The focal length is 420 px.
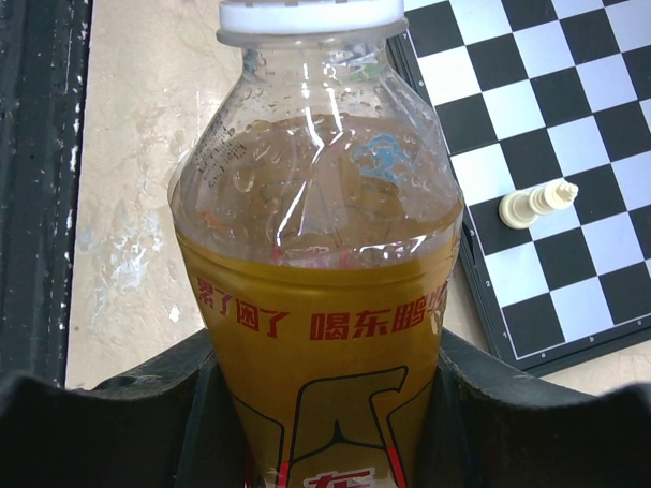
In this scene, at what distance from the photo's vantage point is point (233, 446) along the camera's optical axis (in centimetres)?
10.0

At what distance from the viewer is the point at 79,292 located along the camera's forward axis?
289mm

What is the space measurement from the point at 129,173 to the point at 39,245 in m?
0.077

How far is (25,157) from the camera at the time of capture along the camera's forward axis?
29.3 centimetres

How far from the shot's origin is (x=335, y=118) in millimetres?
67

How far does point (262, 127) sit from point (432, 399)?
6.3cm

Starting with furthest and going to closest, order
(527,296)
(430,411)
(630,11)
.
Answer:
(630,11), (527,296), (430,411)

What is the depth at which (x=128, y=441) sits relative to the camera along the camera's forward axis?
0.053 meters

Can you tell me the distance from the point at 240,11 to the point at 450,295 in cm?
26.4

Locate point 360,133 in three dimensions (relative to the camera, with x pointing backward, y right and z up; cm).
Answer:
(-6.8, 0.6, 1.8)

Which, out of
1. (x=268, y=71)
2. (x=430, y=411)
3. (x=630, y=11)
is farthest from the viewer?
(x=630, y=11)

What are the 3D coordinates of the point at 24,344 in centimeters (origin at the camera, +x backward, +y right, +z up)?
(-28.0, -20.2, -6.7)

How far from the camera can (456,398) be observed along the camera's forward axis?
7.1 cm

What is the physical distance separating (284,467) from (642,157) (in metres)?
0.322

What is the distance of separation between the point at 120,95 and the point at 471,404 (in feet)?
1.050

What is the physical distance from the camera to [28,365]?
0.279 m

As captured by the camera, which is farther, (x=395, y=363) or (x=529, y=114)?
(x=529, y=114)

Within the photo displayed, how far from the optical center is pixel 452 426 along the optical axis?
74 mm

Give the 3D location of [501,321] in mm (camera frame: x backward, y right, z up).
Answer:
(-275, 116, -51)

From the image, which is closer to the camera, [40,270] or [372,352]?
[372,352]

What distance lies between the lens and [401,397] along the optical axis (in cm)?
8.1

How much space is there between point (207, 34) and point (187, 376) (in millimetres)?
299

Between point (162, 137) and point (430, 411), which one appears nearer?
point (430, 411)
